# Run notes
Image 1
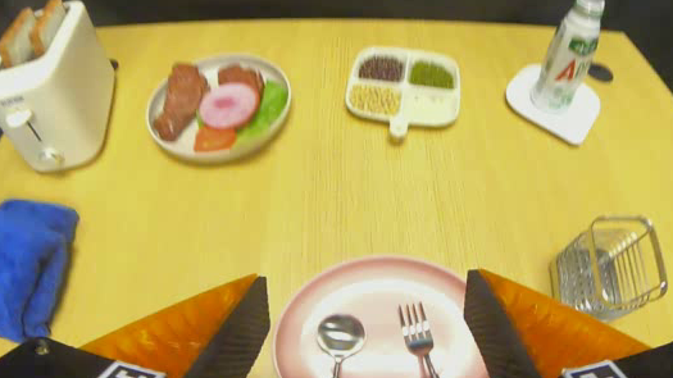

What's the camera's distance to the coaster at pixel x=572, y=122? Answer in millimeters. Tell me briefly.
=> 531mm from the camera.
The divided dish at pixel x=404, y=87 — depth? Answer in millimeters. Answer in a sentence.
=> It's about 561mm away.
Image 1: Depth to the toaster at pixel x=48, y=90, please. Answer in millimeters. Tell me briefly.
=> Estimated at 370mm.
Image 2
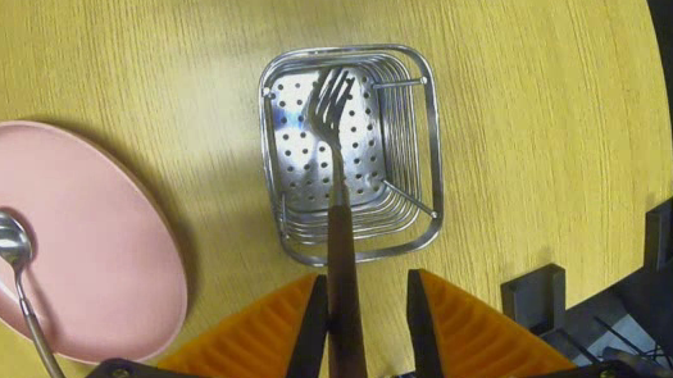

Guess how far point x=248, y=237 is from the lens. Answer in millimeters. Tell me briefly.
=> 283mm or so.
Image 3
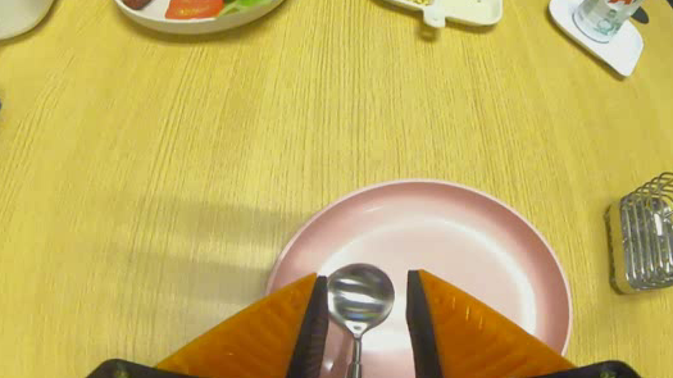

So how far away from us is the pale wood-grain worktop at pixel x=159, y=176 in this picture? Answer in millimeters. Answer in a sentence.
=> The camera is 283mm from the pale wood-grain worktop at pixel x=159, y=176.
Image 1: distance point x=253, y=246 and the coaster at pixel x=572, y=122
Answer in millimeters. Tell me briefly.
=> 468mm or so.
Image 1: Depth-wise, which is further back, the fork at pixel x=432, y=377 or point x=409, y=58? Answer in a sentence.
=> Point x=409, y=58, it's more distant.
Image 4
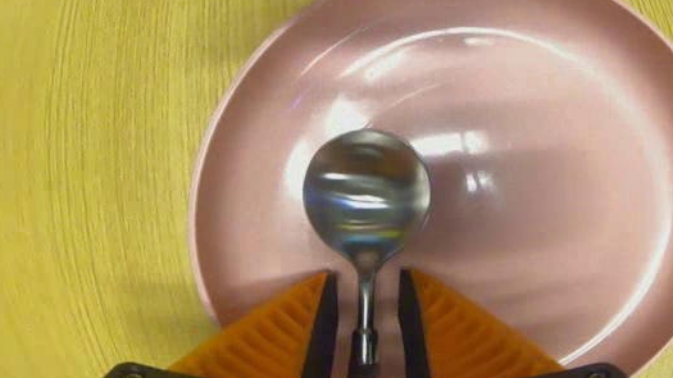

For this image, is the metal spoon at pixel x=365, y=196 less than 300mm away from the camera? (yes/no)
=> Yes
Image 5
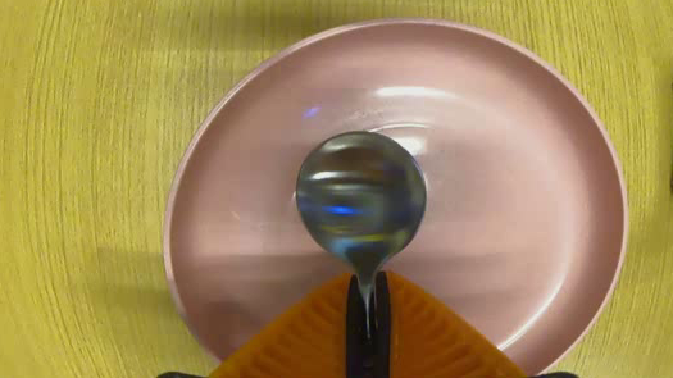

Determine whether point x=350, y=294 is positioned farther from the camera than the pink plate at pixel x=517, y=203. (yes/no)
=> No
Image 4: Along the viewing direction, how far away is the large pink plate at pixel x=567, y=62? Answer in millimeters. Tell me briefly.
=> Approximately 139mm.
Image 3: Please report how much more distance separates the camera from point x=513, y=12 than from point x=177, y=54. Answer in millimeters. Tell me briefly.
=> About 104mm.
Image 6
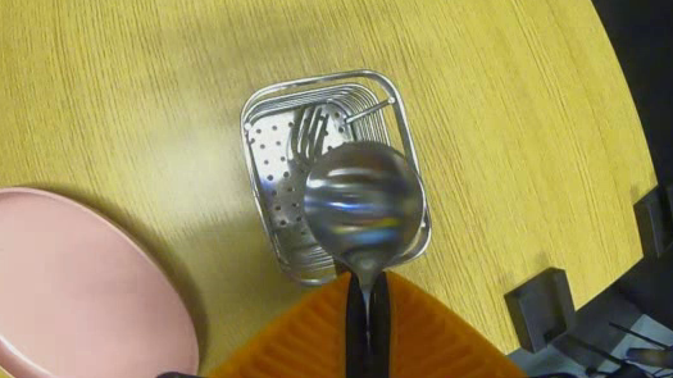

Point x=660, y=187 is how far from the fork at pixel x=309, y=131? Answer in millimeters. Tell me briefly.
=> Around 372mm.
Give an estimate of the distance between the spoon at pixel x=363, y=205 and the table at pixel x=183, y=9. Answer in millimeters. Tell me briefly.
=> About 228mm, straight-line.
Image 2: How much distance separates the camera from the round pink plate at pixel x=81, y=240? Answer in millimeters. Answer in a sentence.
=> I'd estimate 257mm.
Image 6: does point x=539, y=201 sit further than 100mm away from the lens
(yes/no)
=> Yes
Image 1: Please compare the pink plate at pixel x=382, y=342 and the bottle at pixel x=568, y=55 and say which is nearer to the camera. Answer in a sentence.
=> Pretty sure it's the pink plate.
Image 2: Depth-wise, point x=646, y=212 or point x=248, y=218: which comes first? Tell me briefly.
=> Point x=248, y=218, I think.
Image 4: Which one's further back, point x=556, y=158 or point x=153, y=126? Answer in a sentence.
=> Point x=153, y=126 is more distant.
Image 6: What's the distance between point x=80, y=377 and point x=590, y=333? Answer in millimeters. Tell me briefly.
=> Around 1626mm, point to point.
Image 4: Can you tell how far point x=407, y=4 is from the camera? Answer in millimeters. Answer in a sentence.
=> The depth is 136mm.
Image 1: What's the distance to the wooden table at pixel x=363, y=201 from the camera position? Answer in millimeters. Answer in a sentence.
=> The camera is 456mm from the wooden table at pixel x=363, y=201.
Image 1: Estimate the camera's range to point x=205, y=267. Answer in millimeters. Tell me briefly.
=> Somewhere near 400mm.
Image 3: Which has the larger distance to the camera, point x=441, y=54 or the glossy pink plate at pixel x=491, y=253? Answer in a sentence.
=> Point x=441, y=54 is further.
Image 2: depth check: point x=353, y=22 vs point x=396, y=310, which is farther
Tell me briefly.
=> Point x=396, y=310, by depth.
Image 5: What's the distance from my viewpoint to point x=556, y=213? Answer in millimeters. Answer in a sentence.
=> Its depth is about 186mm.
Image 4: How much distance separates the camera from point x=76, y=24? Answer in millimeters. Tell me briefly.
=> Maybe 169mm.
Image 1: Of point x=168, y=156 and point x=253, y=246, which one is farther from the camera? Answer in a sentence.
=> That would be point x=168, y=156.
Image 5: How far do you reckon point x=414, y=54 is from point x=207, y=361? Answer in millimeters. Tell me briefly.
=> ~197mm
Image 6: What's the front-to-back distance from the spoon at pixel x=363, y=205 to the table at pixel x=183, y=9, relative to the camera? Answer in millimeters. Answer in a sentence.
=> The gap is 117mm.
